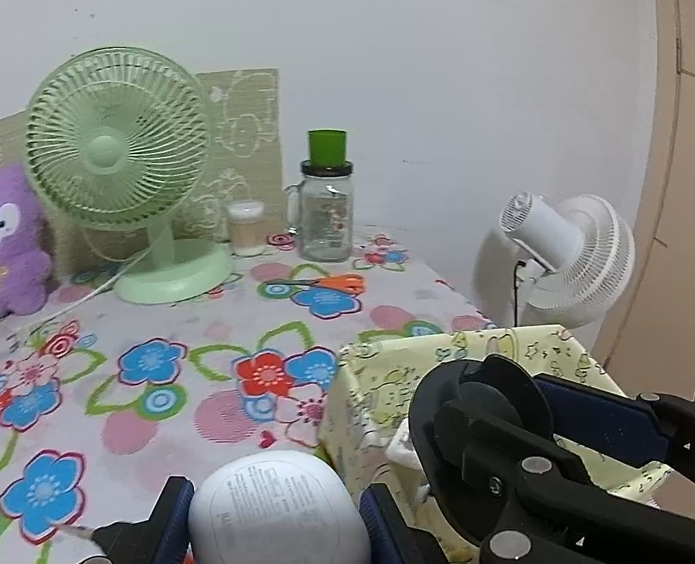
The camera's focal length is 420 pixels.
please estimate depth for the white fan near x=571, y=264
roughly 29.2 inches
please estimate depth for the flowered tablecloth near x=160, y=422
roughly 12.5 inches
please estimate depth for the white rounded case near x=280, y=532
roughly 3.4 inches
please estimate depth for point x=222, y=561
roughly 3.0 inches
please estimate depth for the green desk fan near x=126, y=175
roughly 15.0 inches
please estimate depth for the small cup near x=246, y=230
roughly 24.1 inches
